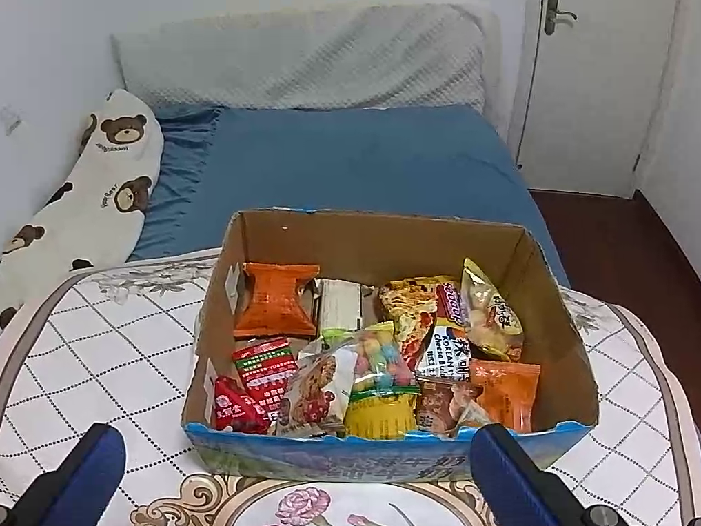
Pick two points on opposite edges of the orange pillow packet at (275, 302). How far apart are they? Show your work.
Actual size ≈ 7.7 cm
Edge pixels: (275, 336), (277, 265)
Apparent size = √((277 − 275)² + (336 − 265)²) = 71 px
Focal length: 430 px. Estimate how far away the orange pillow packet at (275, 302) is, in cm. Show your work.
Distance from the camera = focal length × actual size ÷ apparent size = 430 × 7.7 ÷ 71 = 46.6 cm
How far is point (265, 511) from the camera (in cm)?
34.2
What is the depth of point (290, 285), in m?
0.44
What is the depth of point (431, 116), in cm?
142.7
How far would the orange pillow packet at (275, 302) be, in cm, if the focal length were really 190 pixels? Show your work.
Distance from the camera = focal length × actual size ÷ apparent size = 190 × 7.7 ÷ 71 = 20.6 cm
